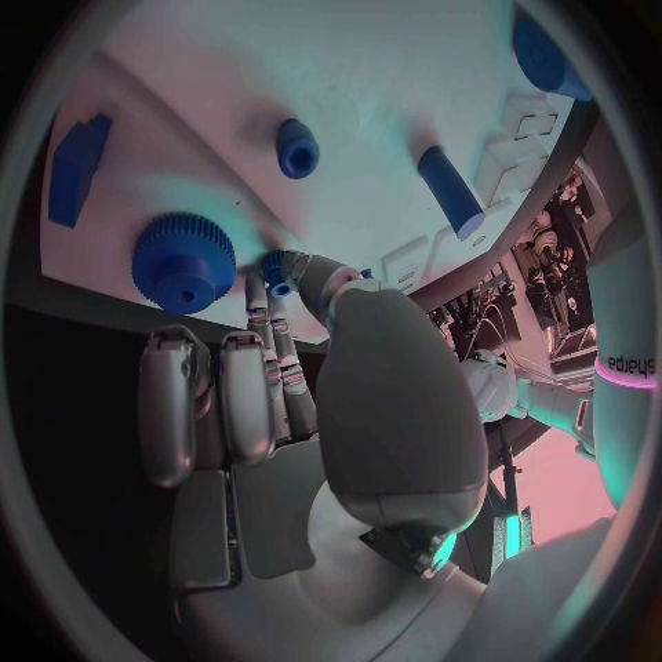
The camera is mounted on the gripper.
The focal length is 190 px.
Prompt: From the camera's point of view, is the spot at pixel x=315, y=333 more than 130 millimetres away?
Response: yes

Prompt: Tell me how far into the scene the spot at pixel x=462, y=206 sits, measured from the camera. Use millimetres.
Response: 63 millimetres

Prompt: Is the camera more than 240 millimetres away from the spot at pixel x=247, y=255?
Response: no

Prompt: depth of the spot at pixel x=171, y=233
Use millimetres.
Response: 64 millimetres

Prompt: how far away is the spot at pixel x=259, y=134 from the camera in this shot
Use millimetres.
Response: 49 millimetres

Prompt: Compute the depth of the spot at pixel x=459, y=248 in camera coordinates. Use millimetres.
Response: 203 millimetres

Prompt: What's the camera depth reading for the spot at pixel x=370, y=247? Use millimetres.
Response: 151 millimetres

